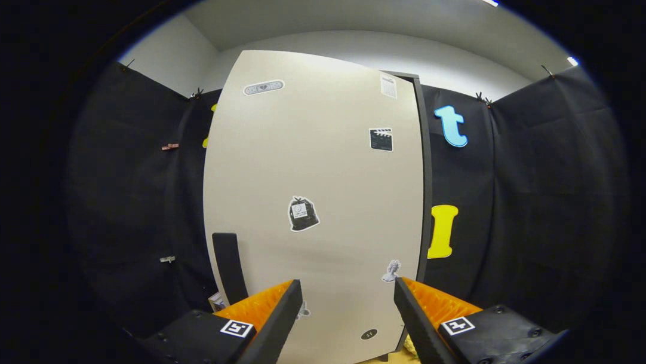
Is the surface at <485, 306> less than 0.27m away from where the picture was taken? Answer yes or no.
No.
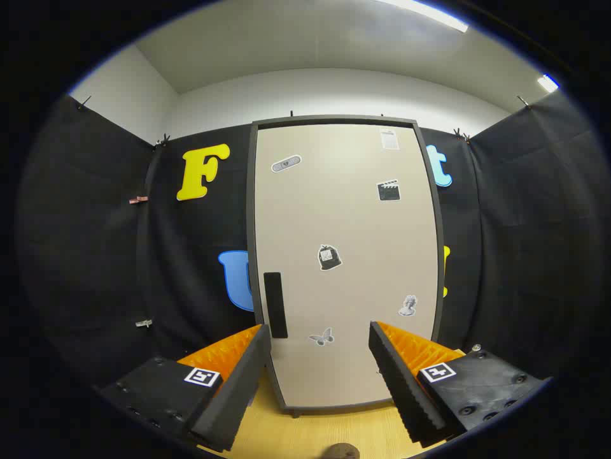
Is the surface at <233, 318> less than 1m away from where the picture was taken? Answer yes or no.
Yes.
